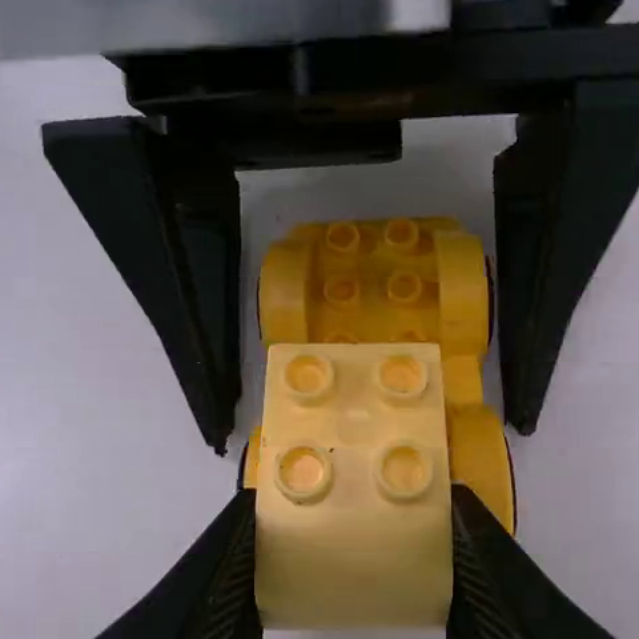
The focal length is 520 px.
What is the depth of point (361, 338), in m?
0.131
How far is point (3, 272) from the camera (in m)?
0.177
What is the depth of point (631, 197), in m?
0.102
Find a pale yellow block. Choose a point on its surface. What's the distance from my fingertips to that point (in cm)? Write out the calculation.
Where the fingertips would meet: at (360, 517), depth ≈ 9.5 cm
Pale yellow block: at (353, 551), depth ≈ 8.4 cm
Forward = object depth − fingertip depth = 8.4 − 9.5 = -1.1 cm
Right of the fingertips ≈ -0.1 cm
Down from the fingertips ≈ 0.2 cm
Distance = √(forward² + right² + down²) = √((-1.1)² + (-0.1)² + 0.2²) = 1.1 cm
